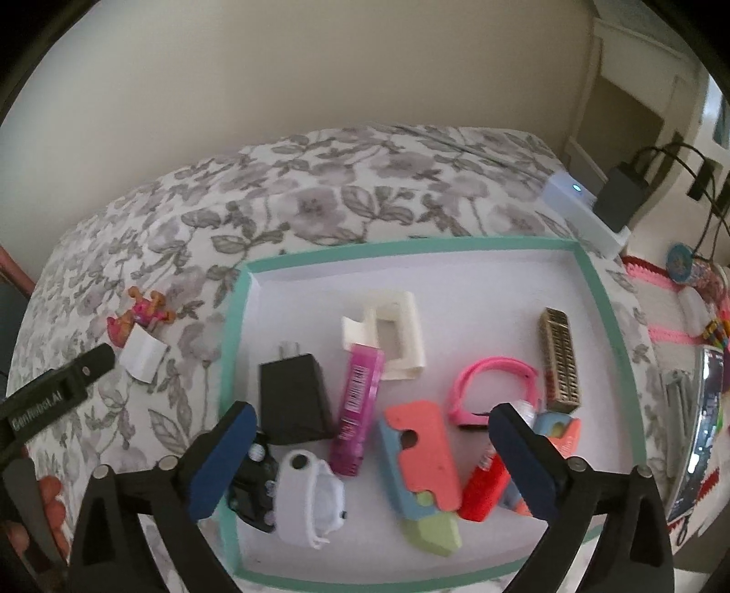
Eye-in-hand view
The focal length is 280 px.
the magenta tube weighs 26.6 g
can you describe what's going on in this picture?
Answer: a gripper with two dark fingers with blue pads is held over a shallow bin of small mixed items. the bin has a white inside and a green rim, and it sits on a grey and white floral cloth. a few other things lie around it, with a plug and cables over on the right.
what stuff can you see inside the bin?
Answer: a black cube-shaped plug, a magenta tube, a white squarish frame, a pink loop, a red tube with a white end, some colorful blocks, a gold and black bar, and a few black and white pieces.
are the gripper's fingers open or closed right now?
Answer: open
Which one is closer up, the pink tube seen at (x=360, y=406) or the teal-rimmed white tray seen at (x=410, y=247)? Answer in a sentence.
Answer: Weighing the pink tube seen at (x=360, y=406) against the teal-rimmed white tray seen at (x=410, y=247) for camera distance, the nearer is the pink tube.
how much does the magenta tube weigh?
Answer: 26.6 g
